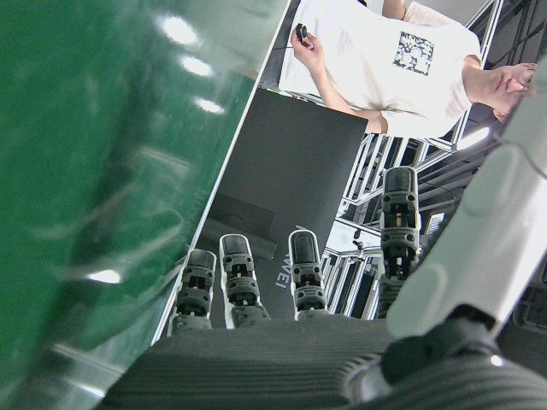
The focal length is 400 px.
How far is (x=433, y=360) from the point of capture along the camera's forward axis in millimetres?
64

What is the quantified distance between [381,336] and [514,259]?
0.110ft

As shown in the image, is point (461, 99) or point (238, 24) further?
point (461, 99)

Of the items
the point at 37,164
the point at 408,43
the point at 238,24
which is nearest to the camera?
the point at 37,164

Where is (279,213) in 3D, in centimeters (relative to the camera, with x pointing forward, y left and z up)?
(67.8, -0.8, -0.9)

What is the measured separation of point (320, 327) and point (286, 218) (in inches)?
22.97

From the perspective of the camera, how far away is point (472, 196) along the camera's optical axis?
0.235 feet

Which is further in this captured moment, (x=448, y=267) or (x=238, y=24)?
(x=238, y=24)

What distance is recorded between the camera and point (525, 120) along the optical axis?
2.75 inches

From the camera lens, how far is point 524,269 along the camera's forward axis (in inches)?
2.61

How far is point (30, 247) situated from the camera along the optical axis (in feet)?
0.21

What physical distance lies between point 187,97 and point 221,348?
7.3 cm

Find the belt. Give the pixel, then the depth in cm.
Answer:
(86, 128), 6.8 cm

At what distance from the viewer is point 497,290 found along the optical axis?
2.61 inches

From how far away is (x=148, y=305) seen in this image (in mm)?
195

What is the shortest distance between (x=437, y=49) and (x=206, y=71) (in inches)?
44.19

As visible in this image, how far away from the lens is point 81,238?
3.24 inches

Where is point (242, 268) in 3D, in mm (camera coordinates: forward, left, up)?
(229, 19, -35)
